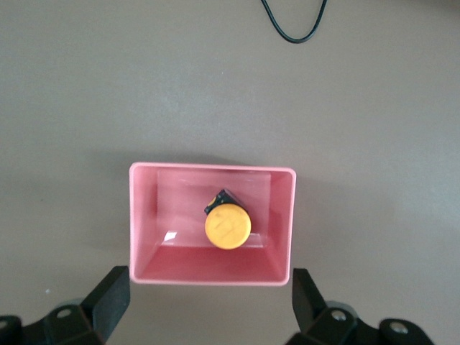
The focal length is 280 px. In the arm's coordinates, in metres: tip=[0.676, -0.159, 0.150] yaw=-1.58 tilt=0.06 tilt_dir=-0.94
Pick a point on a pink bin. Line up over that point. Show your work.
Pink bin: pixel (173, 251)
Spot straight below the gripper: (214, 237)
Error right in the picture ≈ -0.046 m
Error up in the picture ≈ -0.036 m
Picture right, in the arm's axes = (cos(yaw), sin(yaw)) = (cos(-1.58), sin(-1.58)) = (-0.009, -1.000)
Picture up, in the arm's axes = (-sin(yaw), cos(yaw)) = (1.000, -0.009)
Move = error right * picture right + error up * picture up = -0.046 * (-0.009, -1.000) + (-0.036) * (1.000, -0.009) = (-0.036, 0.046) m
New position = tip + move = (0.676, -0.159) + (-0.036, 0.046) = (0.640, -0.113) m
Length of the move = sqrt((-0.036)^2 + 0.046^2) = 0.058 m
Lined up already (within 0.02 m)? 0.058 >= 0.02, so no
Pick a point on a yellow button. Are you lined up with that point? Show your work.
Yellow button: pixel (227, 226)
Spot straight below the gripper: (214, 237)
Error right in the picture ≈ 0.011 m
Error up in the picture ≈ 0.010 m
Picture right, in the arm's axes = (cos(yaw), sin(yaw)) = (cos(-1.58), sin(-1.58)) = (-0.009, -1.000)
Picture up, in the arm's axes = (-sin(yaw), cos(yaw)) = (1.000, -0.009)
Move = error right * picture right + error up * picture up = 0.011 * (-0.009, -1.000) + 0.010 * (1.000, -0.009) = (0.010, -0.011) m
New position = tip + move = (0.676, -0.159) + (0.010, -0.011) = (0.686, -0.170) m
Length of the move = sqrt(0.010^2 + (-0.011)^2) = 0.015 m
Lined up (within 0.02 m)? 0.015 < 0.02, so yes
